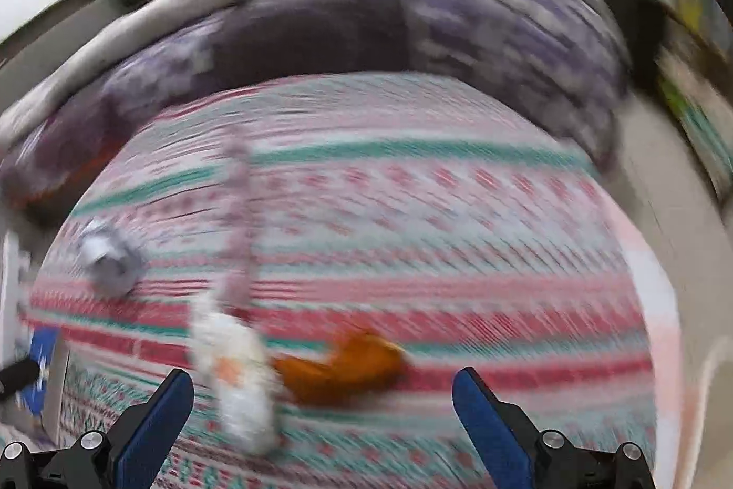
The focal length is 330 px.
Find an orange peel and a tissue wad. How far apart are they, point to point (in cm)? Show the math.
Orange peel: at (345, 366), depth ≈ 14.1 cm
Tissue wad: at (240, 375), depth ≈ 14.4 cm
Offset in the image plane ≈ 4.9 cm
Depth offset = 14.4 − 14.1 = 0.3 cm
Straight-line distance = √(offset in the image plane² + depth offset²) = √(4.9² + 0.3²) = 4.9 cm
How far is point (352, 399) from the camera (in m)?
0.152
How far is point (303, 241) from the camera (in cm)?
20.1
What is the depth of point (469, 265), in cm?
16.6
